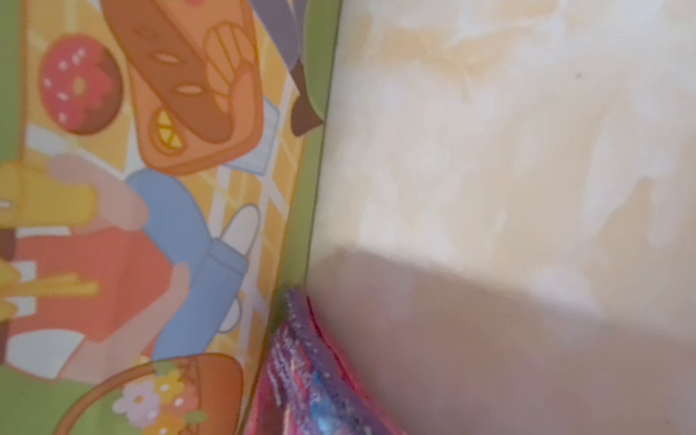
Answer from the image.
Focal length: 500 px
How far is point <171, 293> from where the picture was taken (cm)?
11.8 cm
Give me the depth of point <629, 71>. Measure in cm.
9.0 cm
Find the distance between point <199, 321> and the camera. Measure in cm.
12.5 cm
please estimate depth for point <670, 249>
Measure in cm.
8.2 cm
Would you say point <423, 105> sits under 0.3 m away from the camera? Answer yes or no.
Yes
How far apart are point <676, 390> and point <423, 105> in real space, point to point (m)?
0.081 m
